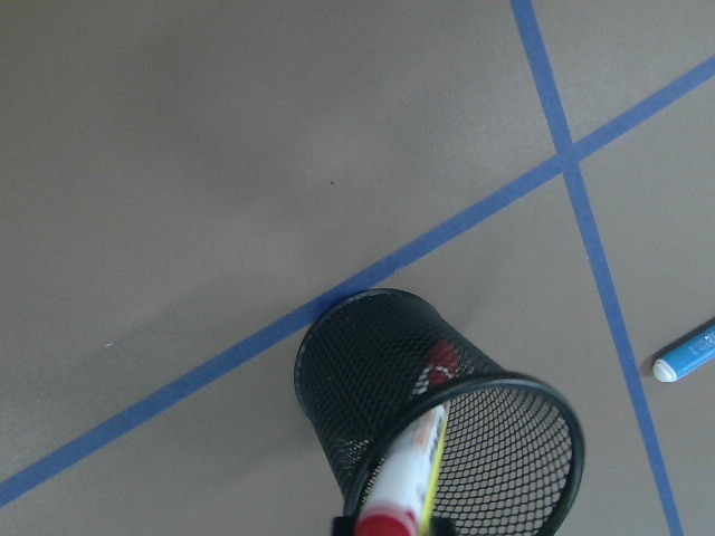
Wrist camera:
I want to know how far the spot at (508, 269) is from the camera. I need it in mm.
269 millimeters
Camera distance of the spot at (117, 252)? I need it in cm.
20.7 centimeters
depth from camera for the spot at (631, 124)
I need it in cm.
26.6 centimeters
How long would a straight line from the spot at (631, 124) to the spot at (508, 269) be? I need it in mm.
97 millimeters
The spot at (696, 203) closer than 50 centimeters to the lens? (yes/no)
Yes
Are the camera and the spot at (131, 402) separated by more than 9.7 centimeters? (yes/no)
Yes
